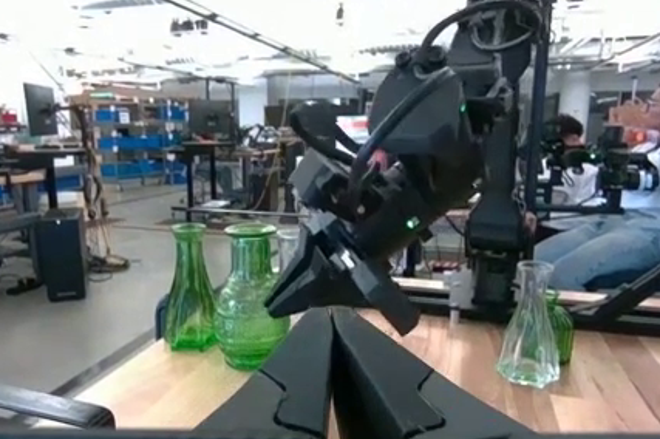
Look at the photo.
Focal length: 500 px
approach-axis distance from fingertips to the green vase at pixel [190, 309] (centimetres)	37.7
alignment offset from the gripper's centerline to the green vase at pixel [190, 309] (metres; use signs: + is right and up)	-0.115, -0.190
